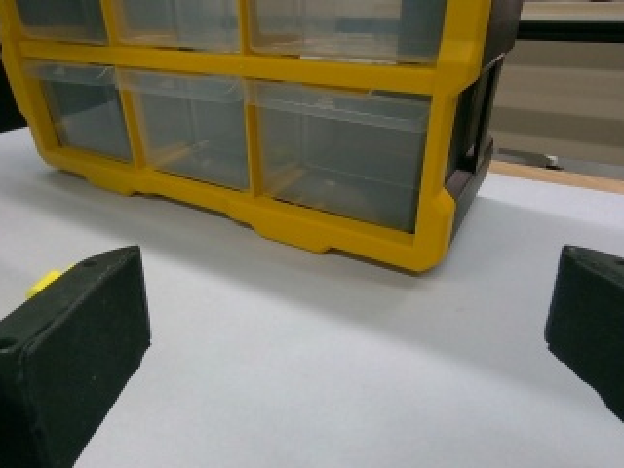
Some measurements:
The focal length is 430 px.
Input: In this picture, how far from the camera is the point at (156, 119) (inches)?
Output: about 12.8 inches
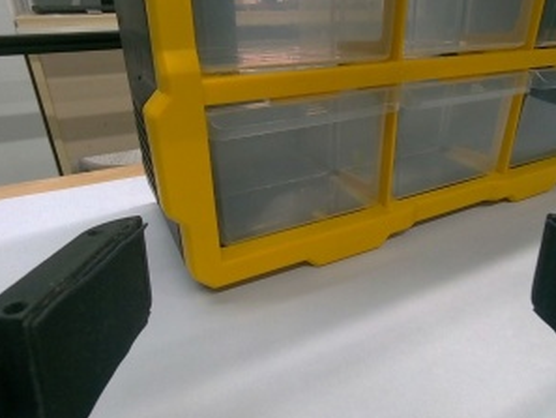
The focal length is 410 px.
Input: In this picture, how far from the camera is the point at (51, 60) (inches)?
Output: about 46.5 inches
